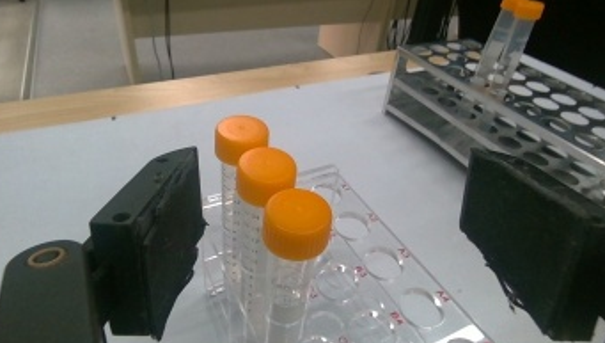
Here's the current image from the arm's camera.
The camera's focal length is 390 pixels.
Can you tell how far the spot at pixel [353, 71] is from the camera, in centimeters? about 54 centimeters
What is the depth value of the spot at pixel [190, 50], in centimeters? about 220 centimeters
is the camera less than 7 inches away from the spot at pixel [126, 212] yep
